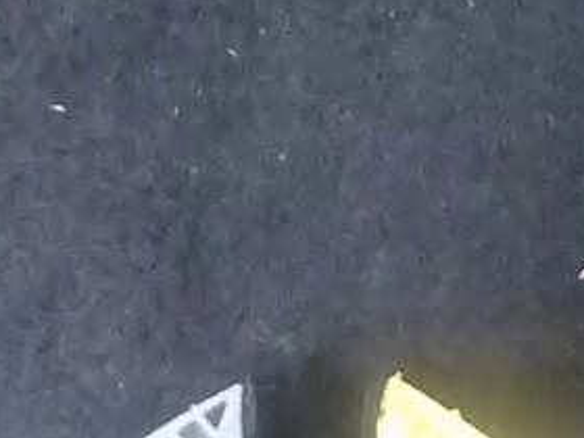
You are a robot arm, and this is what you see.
Prompt: How far off is the surface at (537,86) from whoever took this picture? No need to be exact. Use a full sentence.
Response: The camera's distance to the surface at (537,86) comes out to 14 centimeters.

Prompt: How far away does the surface at (26,399) sit from the point where this was shot? No need to be exact. Use a full sentence.
Response: Seen from the camera, the surface at (26,399) lies at a depth of 13 centimeters.

Prompt: Depth to the surface at (251,341), please. No need to be exact. Use a full sentence.
Response: Seen from the camera, the surface at (251,341) lies at a depth of 13 centimeters.

Prompt: How far is the surface at (562,69) from where the picture was taken? No need to be exact. Use a full sentence.
Response: The depth of the surface at (562,69) is 14 centimeters.

Prompt: What is the direct line distance between the surface at (26,399) and the surface at (370,88)? No need to be exact. Use a full sentence.
Response: The surface at (26,399) and the surface at (370,88) are 6 centimeters apart.

Prompt: Can you tell how far the surface at (40,151) is from the camera? No need to be exact. Use a full sentence.
Response: Along the camera's viewing axis, the surface at (40,151) is 13 centimeters out.

